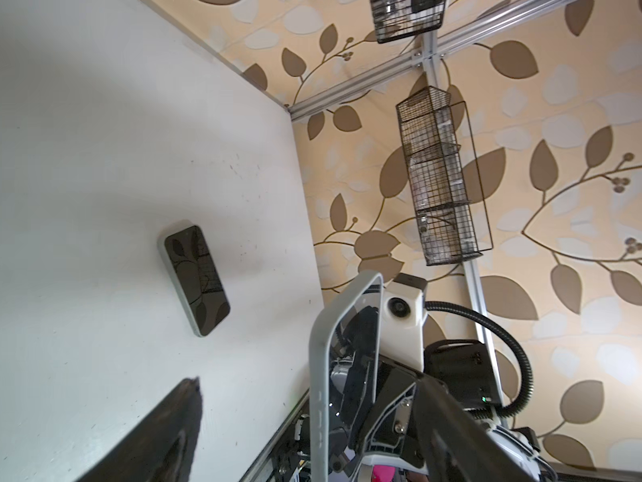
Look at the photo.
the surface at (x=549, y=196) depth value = 65.0 cm
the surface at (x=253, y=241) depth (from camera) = 54.3 cm
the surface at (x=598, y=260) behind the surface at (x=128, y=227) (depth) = 30.5 cm
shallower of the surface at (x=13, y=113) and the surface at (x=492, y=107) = the surface at (x=13, y=113)
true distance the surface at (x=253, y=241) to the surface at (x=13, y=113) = 35.7 cm
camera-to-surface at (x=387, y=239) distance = 79.7 cm
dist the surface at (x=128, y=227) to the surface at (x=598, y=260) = 90.5 cm
